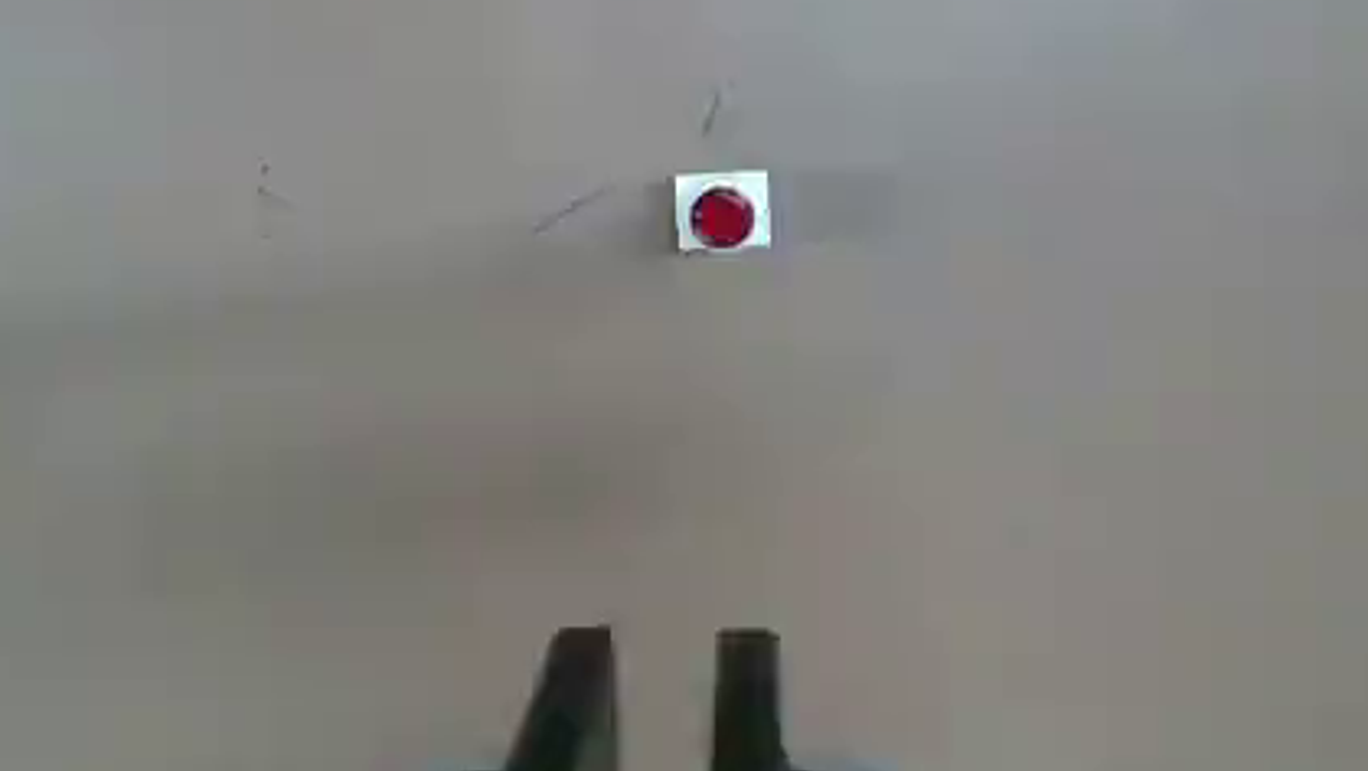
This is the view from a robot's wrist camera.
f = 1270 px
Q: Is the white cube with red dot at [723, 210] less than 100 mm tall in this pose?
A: Yes.
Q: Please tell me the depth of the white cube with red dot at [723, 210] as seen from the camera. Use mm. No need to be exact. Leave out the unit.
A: 469
